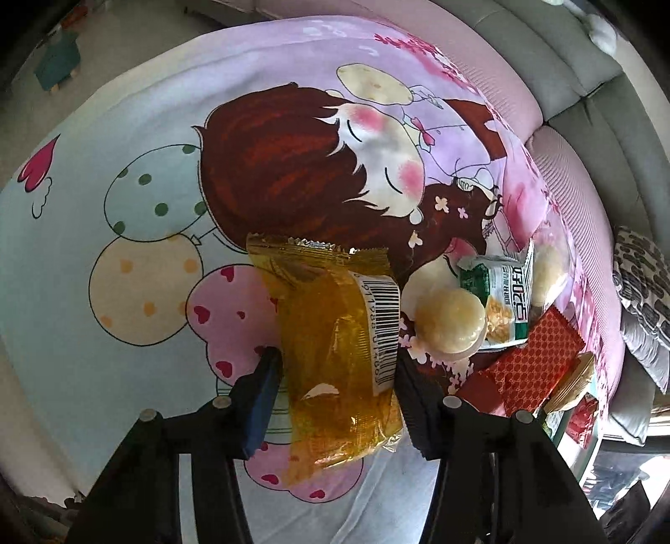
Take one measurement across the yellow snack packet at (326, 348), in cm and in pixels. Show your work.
Physical size ≈ 4.8 cm
Edges: (282, 356), (397, 337)
Size in pixels = √((397 - 282)² + (356 - 337)²) = 117 px
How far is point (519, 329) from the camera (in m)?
0.148
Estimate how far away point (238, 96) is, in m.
0.123
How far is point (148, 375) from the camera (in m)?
0.096
